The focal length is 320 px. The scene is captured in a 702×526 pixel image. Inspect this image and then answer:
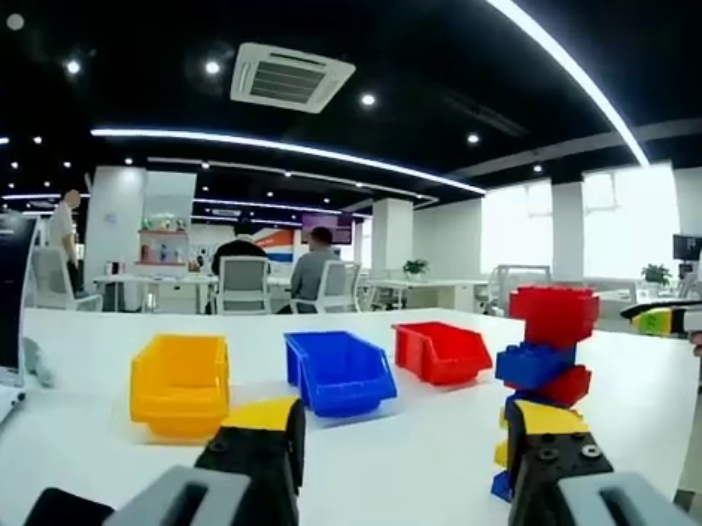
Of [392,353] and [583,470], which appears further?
[392,353]

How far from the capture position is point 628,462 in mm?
167

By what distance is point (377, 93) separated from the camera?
3.007 metres

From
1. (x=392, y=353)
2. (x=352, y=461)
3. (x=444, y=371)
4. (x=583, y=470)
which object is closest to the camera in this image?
(x=583, y=470)

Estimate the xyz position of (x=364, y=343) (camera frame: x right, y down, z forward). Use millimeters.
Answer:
(18, 118, 453)

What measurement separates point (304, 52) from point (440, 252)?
483.3cm

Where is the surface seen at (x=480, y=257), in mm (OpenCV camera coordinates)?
(2311, -104, 5309)

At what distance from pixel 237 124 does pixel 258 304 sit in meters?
2.327

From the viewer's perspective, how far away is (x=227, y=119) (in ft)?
11.191

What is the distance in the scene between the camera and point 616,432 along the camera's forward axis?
8.88 inches

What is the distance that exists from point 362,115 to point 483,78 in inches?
60.56

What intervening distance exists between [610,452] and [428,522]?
0.210 metres

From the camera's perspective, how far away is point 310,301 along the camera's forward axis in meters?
2.653

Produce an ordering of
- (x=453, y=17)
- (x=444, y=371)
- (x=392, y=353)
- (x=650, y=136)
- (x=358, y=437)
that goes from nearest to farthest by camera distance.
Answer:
(x=358, y=437), (x=444, y=371), (x=392, y=353), (x=453, y=17), (x=650, y=136)

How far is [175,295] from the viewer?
2876 millimetres

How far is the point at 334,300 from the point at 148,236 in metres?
2.586

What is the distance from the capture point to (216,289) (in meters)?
2.622

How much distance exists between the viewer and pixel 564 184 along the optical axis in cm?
407.5

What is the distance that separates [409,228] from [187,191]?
13.175 feet

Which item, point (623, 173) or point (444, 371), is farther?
point (623, 173)

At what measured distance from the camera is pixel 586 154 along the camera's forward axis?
3.491 m

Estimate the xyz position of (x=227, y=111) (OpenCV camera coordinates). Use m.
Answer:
(-1.510, -1.753, 3.200)

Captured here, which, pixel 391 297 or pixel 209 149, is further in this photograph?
pixel 391 297
